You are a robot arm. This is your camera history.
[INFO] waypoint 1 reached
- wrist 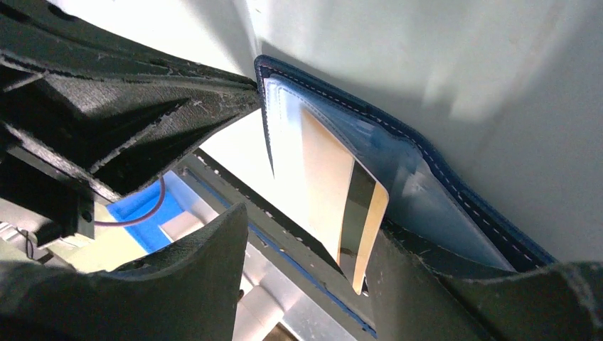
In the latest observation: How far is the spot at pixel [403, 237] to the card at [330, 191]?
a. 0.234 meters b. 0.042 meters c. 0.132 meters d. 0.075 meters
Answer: b
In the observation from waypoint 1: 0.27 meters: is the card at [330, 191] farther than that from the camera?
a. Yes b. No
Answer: b
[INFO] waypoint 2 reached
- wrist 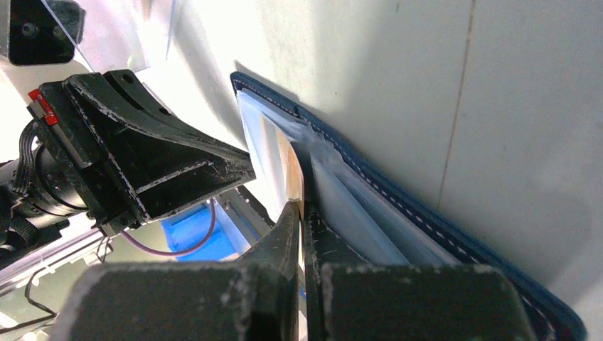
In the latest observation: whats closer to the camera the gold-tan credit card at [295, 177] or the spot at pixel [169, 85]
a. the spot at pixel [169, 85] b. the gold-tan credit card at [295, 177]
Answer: b
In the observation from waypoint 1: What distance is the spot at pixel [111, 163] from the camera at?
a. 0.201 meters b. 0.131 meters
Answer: b
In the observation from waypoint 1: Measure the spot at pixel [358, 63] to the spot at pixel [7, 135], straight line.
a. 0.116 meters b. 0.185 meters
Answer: a
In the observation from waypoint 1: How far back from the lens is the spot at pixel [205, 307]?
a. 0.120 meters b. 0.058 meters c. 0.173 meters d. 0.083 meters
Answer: d
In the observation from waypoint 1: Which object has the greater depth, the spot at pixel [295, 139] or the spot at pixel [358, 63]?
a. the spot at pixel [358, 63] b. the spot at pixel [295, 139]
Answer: b
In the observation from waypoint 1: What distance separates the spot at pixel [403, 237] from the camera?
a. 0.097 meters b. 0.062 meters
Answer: a
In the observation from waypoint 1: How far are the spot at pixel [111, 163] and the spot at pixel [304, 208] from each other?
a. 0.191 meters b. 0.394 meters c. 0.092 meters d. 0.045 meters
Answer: c
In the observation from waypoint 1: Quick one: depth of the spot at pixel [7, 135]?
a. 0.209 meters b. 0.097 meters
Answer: b
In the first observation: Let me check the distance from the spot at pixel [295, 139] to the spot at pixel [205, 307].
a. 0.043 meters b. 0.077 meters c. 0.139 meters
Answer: b
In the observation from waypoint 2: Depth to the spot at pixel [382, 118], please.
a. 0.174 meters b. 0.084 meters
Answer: b
